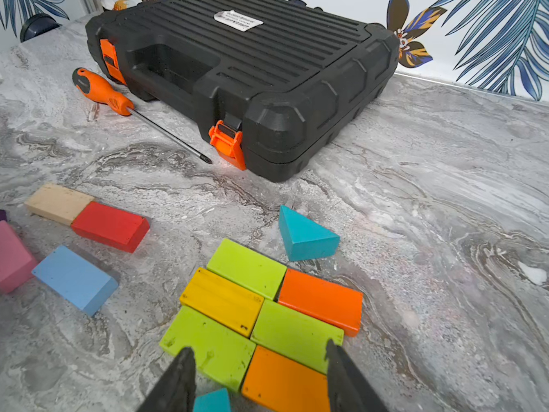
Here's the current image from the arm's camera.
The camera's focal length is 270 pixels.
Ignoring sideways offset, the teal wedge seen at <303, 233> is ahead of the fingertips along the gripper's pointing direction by 13.0 centimeters.
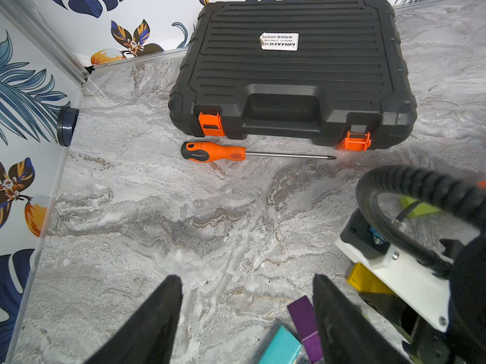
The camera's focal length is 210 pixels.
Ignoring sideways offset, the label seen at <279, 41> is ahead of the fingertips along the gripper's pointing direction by 35.1 centimeters.
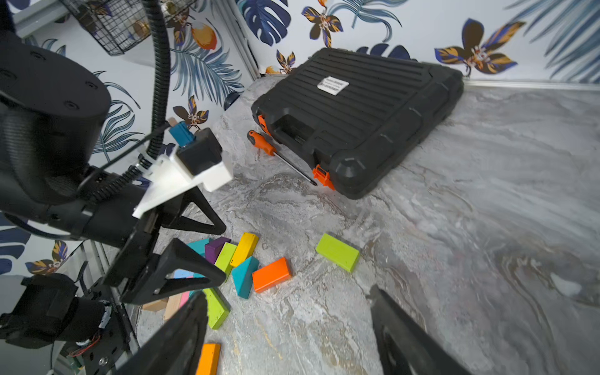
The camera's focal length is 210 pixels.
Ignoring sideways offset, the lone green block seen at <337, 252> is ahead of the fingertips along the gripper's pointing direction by 17.7 centimeters.
